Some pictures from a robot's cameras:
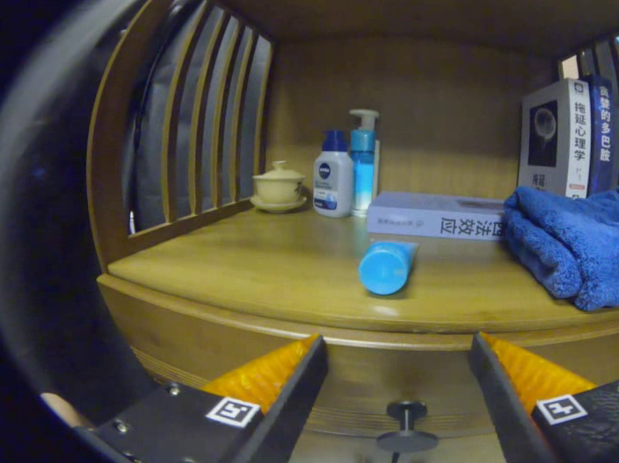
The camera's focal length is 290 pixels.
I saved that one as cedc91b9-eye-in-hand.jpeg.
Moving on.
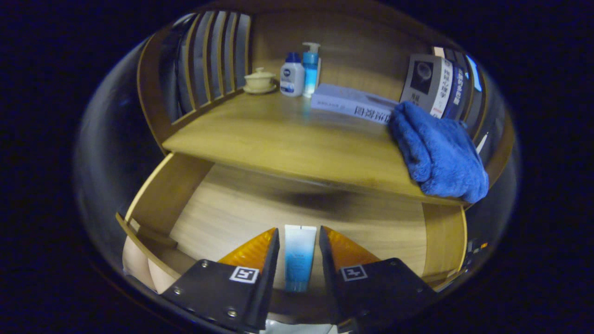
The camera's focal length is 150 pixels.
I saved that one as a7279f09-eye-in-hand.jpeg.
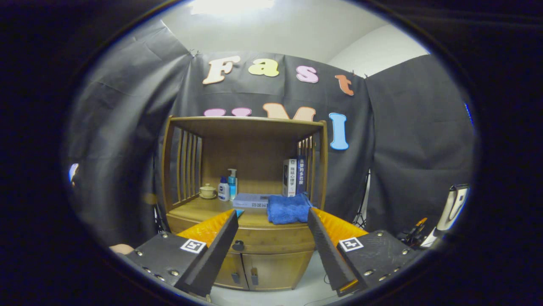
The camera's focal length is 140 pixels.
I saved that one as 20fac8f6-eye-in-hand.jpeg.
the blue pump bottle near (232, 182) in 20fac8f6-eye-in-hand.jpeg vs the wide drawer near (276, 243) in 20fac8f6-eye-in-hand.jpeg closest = wide drawer
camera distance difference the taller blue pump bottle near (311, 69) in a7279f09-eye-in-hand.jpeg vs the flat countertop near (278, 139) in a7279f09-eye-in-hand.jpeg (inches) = 3.2
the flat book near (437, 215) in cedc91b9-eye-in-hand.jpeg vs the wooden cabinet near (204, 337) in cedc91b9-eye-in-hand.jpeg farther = flat book
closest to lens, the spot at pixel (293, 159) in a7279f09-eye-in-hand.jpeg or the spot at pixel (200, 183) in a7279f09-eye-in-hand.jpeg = spot at pixel (293, 159) in a7279f09-eye-in-hand.jpeg
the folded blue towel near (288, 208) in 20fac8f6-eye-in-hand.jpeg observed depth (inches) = 16.8
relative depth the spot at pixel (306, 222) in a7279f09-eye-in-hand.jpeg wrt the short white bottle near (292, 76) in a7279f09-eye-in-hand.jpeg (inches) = -1.8
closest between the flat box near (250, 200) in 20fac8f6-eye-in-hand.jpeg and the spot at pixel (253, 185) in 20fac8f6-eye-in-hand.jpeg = flat box near (250, 200) in 20fac8f6-eye-in-hand.jpeg
